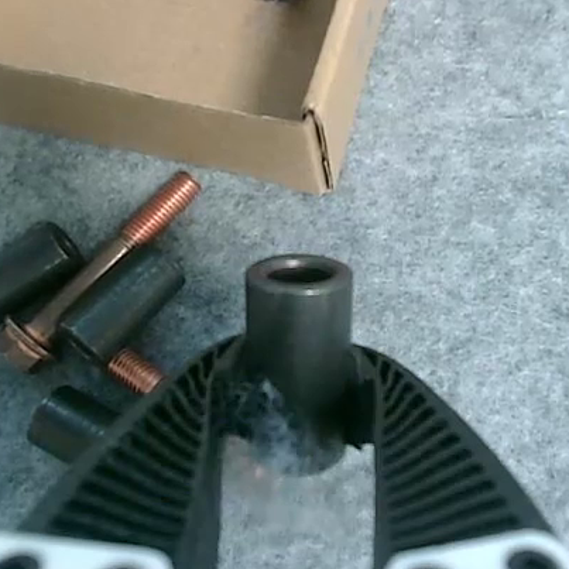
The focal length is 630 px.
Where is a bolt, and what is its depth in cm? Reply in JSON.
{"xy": [26, 343], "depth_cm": 17.9}
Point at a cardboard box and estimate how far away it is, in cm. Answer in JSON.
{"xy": [100, 19], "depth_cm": 22.3}
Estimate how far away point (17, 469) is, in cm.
18.3
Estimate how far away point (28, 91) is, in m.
0.177
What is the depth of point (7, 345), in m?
0.180
